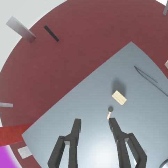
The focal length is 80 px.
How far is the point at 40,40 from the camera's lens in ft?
6.820

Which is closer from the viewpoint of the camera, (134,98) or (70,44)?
(134,98)

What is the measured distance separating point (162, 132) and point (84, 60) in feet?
4.689

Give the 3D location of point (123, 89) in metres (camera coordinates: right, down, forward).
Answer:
(0.158, 0.023, 0.307)

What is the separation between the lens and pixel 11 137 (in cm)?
66.0

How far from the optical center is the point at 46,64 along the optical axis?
1.726 metres

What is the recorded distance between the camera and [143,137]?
0.762 feet

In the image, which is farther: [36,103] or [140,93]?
[36,103]

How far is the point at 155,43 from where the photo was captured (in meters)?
1.069

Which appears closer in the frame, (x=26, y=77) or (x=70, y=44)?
(x=70, y=44)

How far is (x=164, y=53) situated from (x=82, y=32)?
6.000ft

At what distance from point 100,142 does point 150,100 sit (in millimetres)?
272

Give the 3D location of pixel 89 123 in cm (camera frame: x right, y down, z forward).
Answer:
(2.3, 16.3, 32.0)

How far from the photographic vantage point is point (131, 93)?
0.961ft

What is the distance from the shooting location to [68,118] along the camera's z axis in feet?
1.156

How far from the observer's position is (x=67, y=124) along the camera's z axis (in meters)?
0.347

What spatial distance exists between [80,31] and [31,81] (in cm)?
167.2
